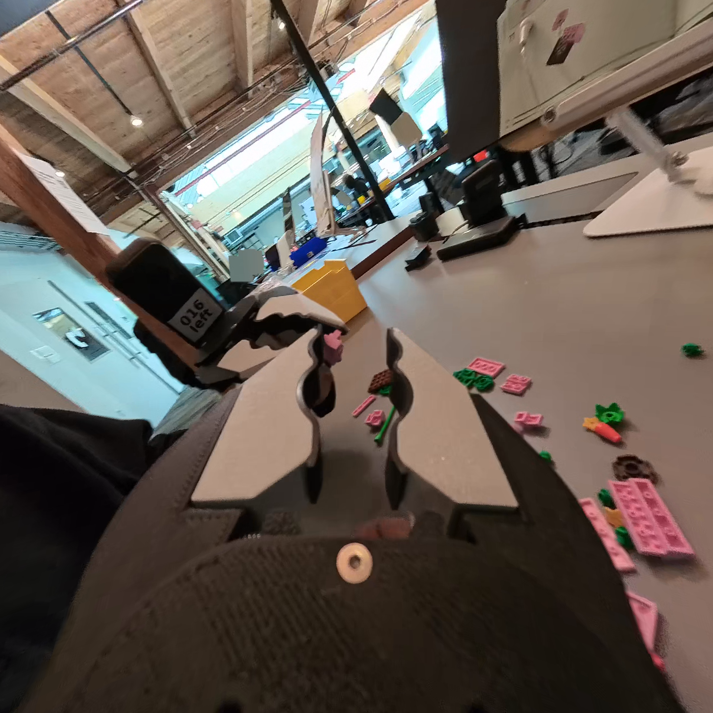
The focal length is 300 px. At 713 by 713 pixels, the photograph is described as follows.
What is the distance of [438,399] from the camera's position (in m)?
0.090

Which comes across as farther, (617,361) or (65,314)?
(65,314)

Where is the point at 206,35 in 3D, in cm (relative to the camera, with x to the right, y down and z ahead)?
(-195.1, -416.5, 388.5)

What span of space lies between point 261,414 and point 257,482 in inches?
0.86

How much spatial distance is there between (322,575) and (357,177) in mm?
5509

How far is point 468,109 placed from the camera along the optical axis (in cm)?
34.9

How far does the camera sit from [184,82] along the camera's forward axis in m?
4.379

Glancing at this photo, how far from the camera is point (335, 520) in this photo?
241 millimetres

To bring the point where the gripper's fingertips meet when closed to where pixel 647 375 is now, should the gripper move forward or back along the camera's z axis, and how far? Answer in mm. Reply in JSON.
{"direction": "forward", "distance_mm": 35}

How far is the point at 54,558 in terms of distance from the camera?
0.237 metres

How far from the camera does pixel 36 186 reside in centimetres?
145.5

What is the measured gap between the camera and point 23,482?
256mm

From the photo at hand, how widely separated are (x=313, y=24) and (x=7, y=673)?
6920 mm

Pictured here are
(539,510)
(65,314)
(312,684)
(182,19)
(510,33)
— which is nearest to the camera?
(312,684)

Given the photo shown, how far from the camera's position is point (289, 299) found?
208mm

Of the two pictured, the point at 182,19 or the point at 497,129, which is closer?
the point at 497,129

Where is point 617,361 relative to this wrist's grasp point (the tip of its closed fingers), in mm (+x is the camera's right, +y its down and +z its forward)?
(180, 18, 54)

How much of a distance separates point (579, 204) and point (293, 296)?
45.4cm

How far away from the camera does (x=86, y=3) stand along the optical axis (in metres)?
2.681

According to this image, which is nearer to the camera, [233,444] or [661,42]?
[233,444]

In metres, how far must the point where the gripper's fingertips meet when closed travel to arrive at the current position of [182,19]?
5.447

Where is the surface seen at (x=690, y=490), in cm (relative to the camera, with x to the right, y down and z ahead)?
(15.3, 6.1, 13.7)

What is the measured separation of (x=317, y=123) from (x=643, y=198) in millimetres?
1315

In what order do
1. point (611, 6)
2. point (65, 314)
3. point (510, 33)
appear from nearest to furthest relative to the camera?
point (611, 6)
point (510, 33)
point (65, 314)

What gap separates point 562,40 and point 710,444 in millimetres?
324

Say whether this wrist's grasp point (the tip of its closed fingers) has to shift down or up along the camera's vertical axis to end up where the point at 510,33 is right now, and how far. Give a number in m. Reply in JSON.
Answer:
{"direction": "up", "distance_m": 0.296}

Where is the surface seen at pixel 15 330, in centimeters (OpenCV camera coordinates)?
(-381.3, -28.9, 334.8)
